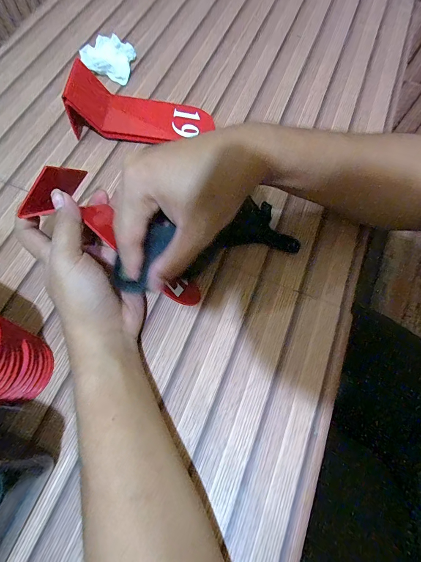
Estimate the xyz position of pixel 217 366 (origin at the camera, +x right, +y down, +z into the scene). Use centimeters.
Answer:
(0.7, 7.8, 27.3)

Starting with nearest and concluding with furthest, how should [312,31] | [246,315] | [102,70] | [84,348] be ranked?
[84,348]
[246,315]
[102,70]
[312,31]

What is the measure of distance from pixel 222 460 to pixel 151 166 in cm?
23.2

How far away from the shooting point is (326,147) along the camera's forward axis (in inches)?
9.25

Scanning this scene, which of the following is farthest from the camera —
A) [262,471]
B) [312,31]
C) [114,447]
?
[312,31]

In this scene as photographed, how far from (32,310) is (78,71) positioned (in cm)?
25.8

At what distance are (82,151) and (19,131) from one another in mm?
87

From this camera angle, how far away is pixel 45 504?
0.752ft

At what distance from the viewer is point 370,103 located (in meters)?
0.411

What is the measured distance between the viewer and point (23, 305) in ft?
0.930

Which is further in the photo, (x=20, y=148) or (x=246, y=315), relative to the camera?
(x=20, y=148)

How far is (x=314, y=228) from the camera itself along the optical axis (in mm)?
321

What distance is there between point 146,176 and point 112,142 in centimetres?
20.5

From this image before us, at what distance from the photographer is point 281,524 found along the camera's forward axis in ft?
0.757

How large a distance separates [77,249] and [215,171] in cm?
11.6

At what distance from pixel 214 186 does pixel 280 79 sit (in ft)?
1.025

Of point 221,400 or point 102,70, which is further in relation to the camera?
point 102,70

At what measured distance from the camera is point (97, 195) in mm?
293

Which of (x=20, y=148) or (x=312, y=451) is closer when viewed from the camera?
(x=312, y=451)

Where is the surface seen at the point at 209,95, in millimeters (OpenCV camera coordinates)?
(-2, -248, 403)

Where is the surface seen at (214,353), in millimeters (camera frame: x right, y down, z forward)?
(4, 67, 277)

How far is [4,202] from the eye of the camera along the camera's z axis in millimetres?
326

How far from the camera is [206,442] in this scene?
0.818ft
